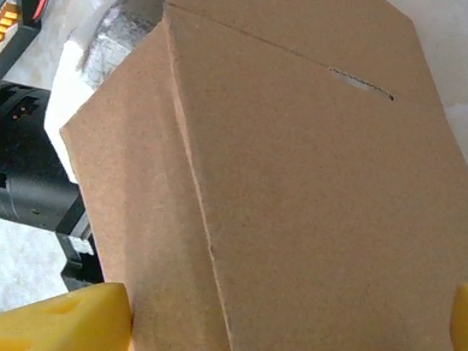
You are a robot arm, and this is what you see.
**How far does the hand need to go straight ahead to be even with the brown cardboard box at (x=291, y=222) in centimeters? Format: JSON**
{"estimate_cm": 0.8}

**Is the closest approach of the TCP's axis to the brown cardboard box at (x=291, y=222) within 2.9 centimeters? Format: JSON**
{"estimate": true}

